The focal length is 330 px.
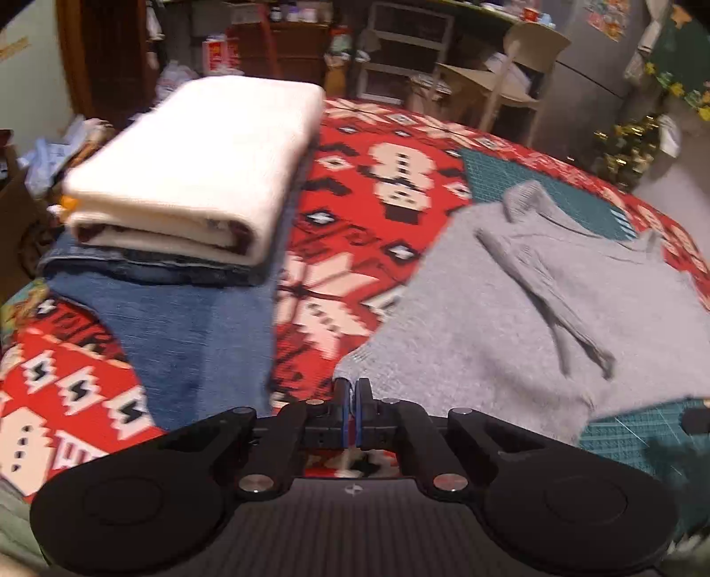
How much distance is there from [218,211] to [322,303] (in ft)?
0.290

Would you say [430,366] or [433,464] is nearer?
[433,464]

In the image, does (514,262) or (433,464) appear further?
(514,262)

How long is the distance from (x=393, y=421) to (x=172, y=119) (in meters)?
0.244

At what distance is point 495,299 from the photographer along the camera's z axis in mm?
221

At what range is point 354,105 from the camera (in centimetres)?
40.9

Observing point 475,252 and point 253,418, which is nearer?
point 253,418

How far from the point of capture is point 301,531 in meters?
0.046

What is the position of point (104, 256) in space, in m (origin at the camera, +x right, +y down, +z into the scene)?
(-0.162, -0.034, 0.166)

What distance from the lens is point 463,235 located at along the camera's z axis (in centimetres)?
25.3

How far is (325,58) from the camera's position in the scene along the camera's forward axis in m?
1.343

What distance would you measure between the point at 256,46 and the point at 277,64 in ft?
0.543

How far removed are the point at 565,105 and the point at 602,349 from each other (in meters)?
1.728

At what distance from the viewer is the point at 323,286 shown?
0.213 meters

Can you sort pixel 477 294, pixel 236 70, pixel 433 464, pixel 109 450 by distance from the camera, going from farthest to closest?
1. pixel 236 70
2. pixel 477 294
3. pixel 109 450
4. pixel 433 464

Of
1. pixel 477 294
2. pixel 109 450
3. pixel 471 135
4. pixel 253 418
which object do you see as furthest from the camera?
pixel 471 135

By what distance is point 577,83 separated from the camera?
3.522ft

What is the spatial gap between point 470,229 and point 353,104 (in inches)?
11.39

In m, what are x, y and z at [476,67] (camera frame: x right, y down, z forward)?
(0.642, -1.278, 1.305)

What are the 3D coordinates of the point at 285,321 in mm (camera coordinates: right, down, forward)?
(-41, 7, 194)

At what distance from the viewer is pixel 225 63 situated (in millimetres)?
1392

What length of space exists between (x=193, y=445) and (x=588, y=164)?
195.0 centimetres

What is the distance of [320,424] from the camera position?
0.100 meters
